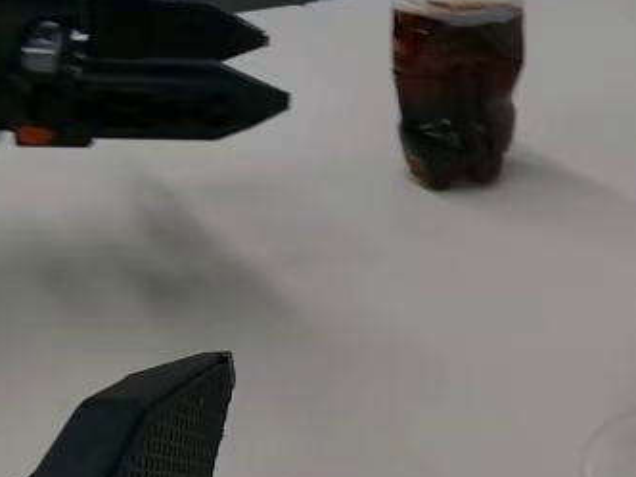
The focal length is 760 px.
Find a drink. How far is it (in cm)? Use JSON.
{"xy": [460, 54], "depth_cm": 37.1}
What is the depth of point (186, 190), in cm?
40.4
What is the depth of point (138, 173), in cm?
42.0
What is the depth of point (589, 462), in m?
0.247
